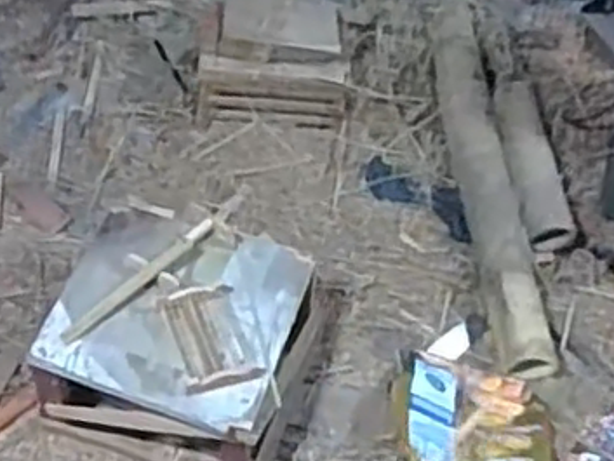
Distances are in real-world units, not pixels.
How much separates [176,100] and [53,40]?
0.265 metres

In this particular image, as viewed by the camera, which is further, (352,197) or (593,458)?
(352,197)

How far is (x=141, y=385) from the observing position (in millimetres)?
1201

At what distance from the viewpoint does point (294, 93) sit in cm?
166.9

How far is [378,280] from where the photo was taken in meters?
1.560

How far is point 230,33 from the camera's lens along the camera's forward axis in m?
1.589

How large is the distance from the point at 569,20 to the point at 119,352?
118.0 cm

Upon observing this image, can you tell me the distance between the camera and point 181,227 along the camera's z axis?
1.350 metres

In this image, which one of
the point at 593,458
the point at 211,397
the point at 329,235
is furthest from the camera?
the point at 329,235

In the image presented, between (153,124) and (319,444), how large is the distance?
0.634m

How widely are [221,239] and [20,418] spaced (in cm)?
37.4

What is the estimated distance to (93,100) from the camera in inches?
67.12

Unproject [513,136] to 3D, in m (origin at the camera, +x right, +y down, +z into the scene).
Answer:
(0.327, -0.152, 1.636)

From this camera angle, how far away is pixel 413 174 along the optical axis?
5.475ft

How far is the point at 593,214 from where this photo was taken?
1.647 meters

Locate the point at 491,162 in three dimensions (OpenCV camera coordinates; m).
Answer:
(0.287, -0.108, 1.606)

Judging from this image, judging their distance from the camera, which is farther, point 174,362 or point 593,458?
point 593,458

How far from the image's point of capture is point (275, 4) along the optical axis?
1605mm

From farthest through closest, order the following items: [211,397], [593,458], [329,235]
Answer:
1. [329,235]
2. [593,458]
3. [211,397]

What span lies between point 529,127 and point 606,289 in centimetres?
28.4

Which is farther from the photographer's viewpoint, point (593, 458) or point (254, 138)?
point (254, 138)

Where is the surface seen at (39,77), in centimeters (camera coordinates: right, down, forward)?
(-48.2, -27.7, 170.4)

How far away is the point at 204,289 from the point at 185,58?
25.19 inches
